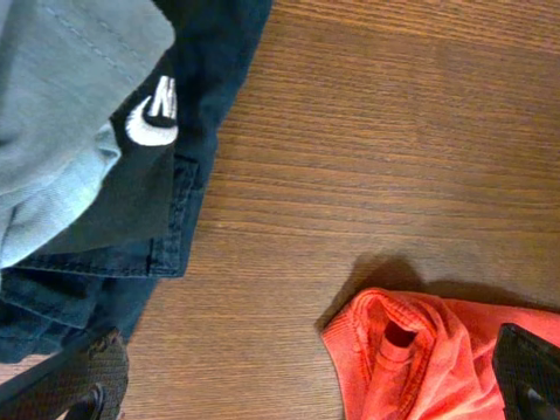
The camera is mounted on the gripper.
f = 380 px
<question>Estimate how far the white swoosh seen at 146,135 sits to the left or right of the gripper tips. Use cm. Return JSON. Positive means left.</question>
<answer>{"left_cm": 5.6}</answer>
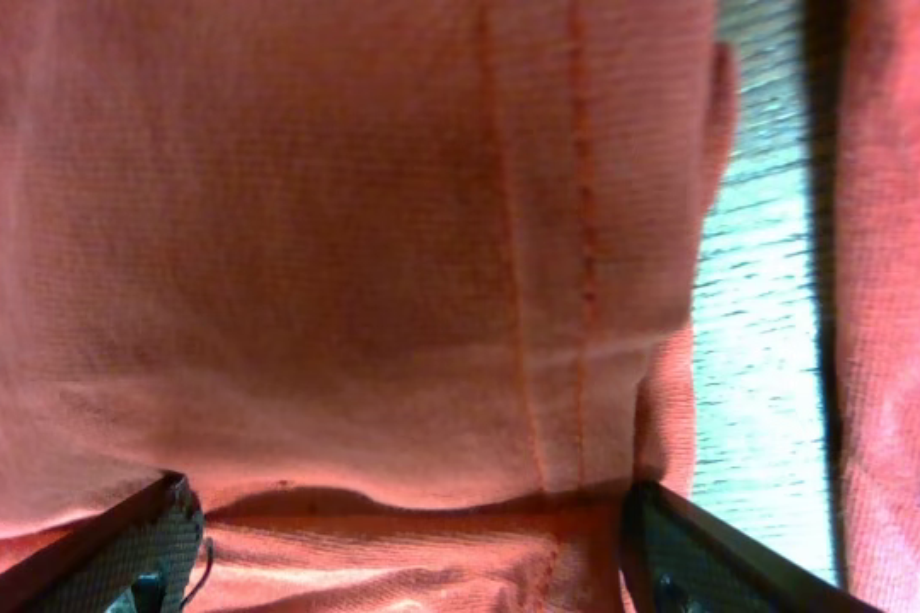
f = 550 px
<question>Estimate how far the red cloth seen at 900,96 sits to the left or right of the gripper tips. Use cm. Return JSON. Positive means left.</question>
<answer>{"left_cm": -5.0}</answer>
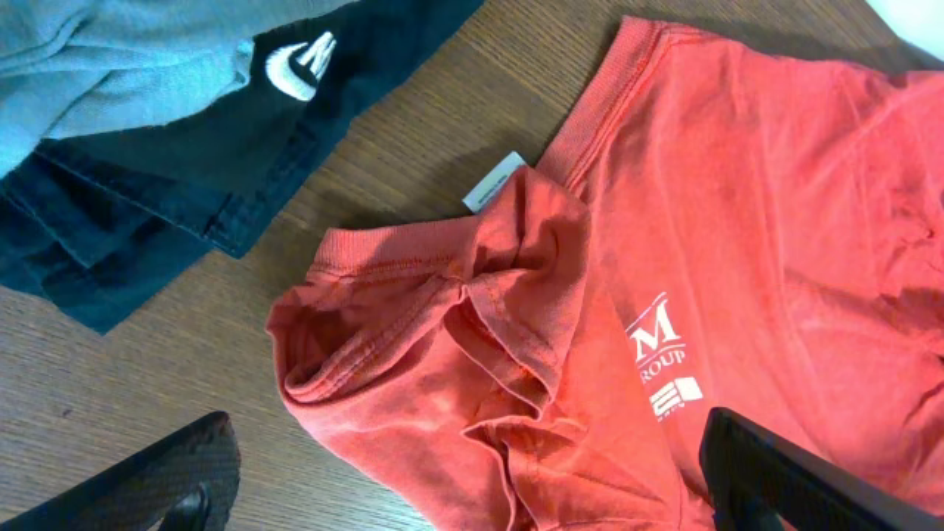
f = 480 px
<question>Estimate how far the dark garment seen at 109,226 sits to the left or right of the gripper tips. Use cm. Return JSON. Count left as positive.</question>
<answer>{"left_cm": 11.8}</answer>
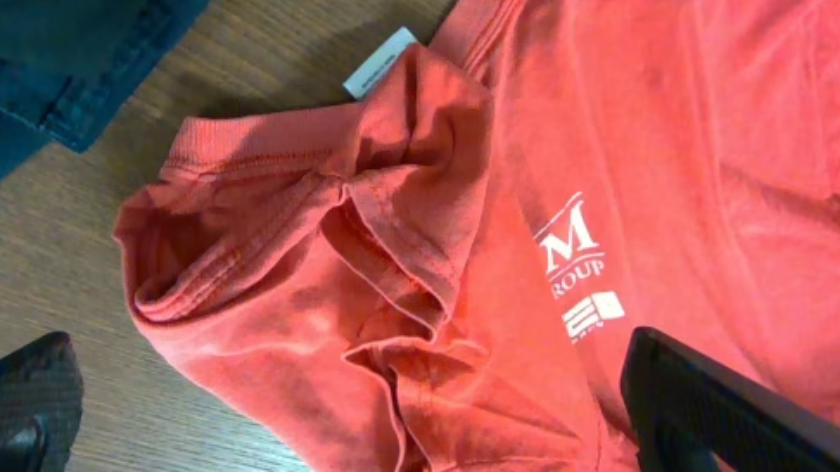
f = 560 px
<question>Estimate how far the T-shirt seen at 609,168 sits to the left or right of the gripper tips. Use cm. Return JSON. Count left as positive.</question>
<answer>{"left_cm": -11.5}</answer>
